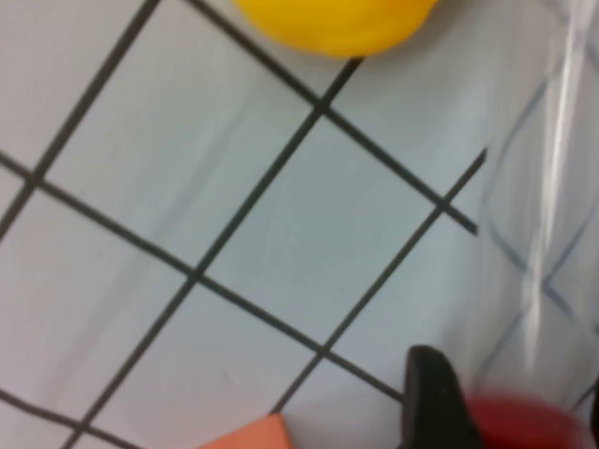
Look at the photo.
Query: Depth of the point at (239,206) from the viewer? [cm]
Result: 15.7 cm
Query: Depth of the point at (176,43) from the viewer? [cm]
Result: 13.9 cm
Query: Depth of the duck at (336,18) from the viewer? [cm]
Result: 13.6 cm
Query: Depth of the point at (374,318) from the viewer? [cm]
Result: 18.0 cm
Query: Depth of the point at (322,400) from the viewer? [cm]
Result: 18.7 cm
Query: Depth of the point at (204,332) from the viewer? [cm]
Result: 16.5 cm
